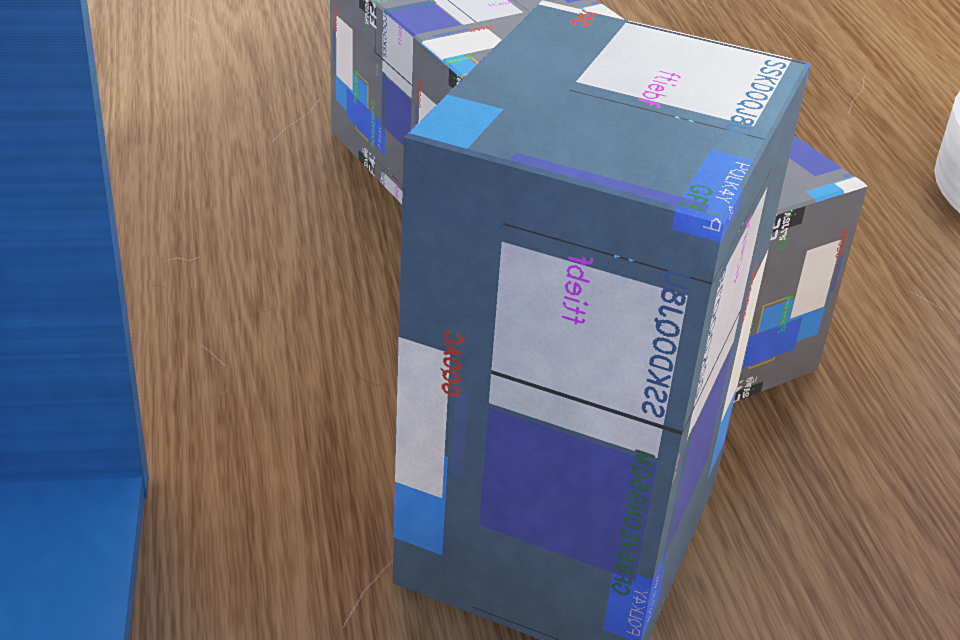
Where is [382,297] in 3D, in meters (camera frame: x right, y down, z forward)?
(-0.032, -0.007, 0.437)

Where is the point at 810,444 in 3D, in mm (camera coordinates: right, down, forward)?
(97, 36, 392)

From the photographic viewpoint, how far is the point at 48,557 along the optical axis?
1.085 ft

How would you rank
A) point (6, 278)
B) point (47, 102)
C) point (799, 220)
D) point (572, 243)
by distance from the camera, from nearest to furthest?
point (572, 243) → point (47, 102) → point (6, 278) → point (799, 220)

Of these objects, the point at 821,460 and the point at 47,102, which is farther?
the point at 821,460

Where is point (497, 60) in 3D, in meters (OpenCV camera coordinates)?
(0.004, -0.056, 0.288)

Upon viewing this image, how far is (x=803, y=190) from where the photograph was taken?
0.372m

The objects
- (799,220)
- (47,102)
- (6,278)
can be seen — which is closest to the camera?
(47,102)

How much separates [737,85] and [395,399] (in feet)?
0.512

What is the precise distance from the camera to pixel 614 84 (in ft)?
0.926

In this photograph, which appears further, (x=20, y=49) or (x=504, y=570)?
(x=504, y=570)

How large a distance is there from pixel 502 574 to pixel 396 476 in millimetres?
35

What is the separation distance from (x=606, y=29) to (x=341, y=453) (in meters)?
0.144

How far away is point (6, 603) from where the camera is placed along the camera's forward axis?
1.045 feet

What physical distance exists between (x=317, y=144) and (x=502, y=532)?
24.0 cm

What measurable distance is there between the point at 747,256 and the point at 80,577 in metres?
0.177

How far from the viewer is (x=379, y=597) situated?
337 millimetres

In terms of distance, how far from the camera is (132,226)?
461 mm

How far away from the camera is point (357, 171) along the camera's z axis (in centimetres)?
49.8

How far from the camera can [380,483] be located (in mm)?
369

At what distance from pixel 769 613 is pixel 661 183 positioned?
139mm

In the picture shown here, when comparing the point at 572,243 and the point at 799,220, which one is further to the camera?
the point at 799,220

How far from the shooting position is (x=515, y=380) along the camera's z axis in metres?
0.285
